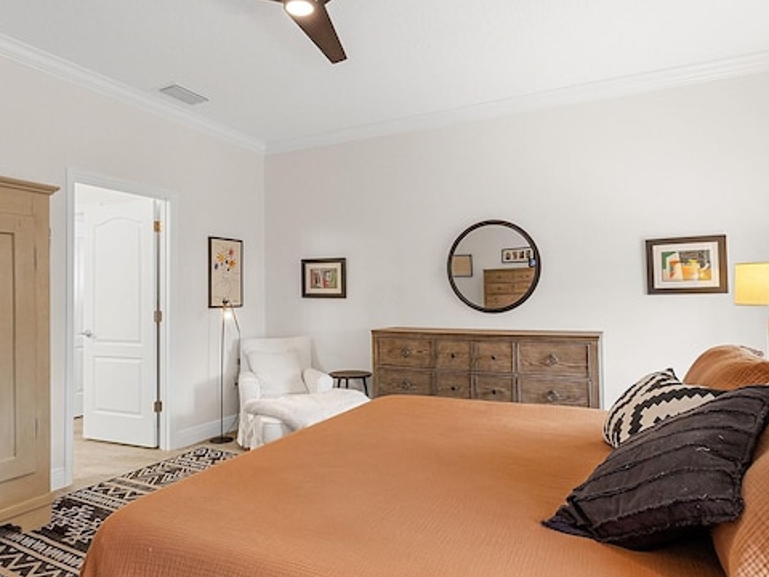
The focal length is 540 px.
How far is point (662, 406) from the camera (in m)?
1.703
